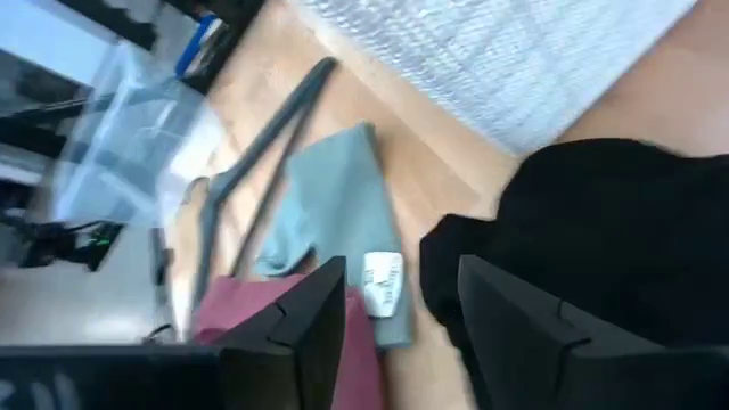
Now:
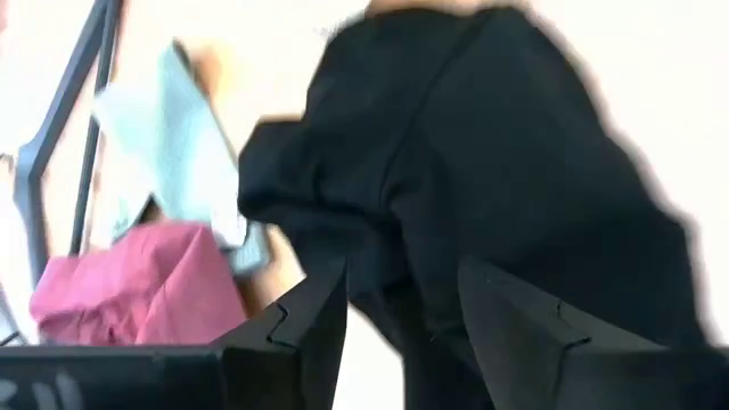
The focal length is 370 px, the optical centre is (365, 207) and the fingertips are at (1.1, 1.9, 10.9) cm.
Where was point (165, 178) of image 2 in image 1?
[329, 233]
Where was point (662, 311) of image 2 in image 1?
out of view
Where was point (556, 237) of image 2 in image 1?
out of view
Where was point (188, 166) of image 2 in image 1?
[352, 228]
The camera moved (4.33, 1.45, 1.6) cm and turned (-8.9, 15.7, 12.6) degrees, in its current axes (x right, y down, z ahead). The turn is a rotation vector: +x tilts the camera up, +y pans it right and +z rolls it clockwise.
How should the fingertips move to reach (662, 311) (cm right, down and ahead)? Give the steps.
In image 1: out of view, so can't triangulate
Depth by eye ≈ 15.6 cm
Right of the camera ≈ 12.7 cm
Down from the camera ≈ 4.4 cm
Offset = (right, down, depth) − fingertips = (12.7, 4.4, 15.6) − (1.1, 1.9, 10.9) = (11.6, 2.5, 4.7) cm
Would closing now pinch that exact spot? no
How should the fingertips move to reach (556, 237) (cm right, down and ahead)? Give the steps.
In image 1: out of view, so can't triangulate
Depth by eye ≈ 16.3 cm
Right of the camera = (x − centre x) × depth / focal length = (556 − 365) × 16.3 / 370 = 8.4 cm
Down from the camera = (y − centre y) × depth / focal length = (237 − 207) × 16.3 / 370 = 1.3 cm
Offset = (right, down, depth) − fingertips = (8.4, 1.3, 16.3) − (1.1, 1.9, 10.9) = (7.3, -0.6, 5.4) cm
Would closing now pinch that exact spot? no
